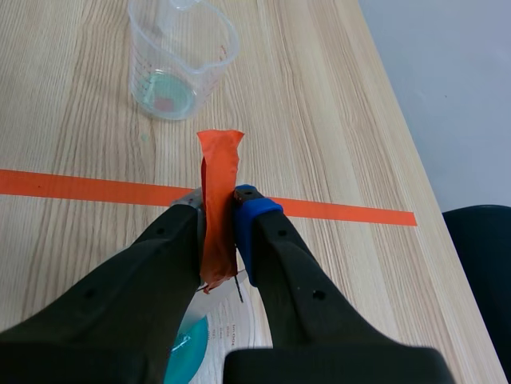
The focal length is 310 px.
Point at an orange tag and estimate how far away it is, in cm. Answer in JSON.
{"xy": [219, 170], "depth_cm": 11.2}
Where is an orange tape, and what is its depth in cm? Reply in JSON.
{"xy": [17, 183], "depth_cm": 22.9}
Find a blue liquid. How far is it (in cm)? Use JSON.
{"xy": [188, 350], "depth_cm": 21.0}
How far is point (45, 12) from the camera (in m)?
0.305
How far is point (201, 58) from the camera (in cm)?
33.5
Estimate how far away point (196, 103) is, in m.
0.293
